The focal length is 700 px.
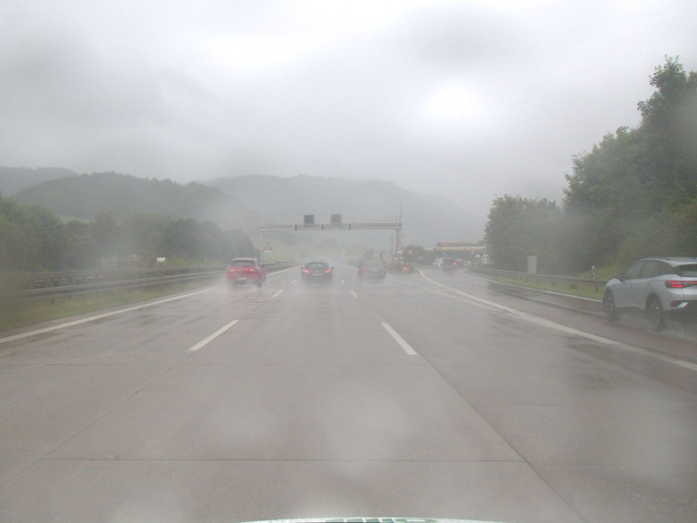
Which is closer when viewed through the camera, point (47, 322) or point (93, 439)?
point (93, 439)

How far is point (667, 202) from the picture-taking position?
39.9 meters

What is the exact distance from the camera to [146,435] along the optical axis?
6.38 metres

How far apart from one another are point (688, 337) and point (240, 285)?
24.7 meters

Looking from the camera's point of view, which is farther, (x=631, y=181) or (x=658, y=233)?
(x=631, y=181)

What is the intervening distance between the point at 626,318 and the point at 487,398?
33.6ft

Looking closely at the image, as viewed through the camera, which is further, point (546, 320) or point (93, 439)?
point (546, 320)

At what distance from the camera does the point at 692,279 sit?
14.5 metres

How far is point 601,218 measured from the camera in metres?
47.8

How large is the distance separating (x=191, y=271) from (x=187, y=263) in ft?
2.16

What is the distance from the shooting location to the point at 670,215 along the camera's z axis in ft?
119

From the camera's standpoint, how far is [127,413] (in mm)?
7349

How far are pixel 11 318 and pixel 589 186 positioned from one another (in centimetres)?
4423

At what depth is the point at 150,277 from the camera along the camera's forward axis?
31248 mm

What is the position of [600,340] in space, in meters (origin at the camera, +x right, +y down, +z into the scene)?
(5.12, 1.53, 14.37)

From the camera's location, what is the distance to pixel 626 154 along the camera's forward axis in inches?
1876

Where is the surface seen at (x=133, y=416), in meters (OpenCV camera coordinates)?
(-2.22, 1.53, 7.26)

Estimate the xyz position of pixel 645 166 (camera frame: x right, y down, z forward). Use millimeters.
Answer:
(21270, -6463, 50449)

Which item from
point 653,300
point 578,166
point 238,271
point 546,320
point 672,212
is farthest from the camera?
point 578,166

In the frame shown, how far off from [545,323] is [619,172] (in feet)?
117

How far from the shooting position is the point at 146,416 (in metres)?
7.27

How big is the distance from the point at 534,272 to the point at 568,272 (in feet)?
11.5

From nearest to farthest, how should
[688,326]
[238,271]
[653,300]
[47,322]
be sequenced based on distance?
[688,326] < [653,300] < [47,322] < [238,271]
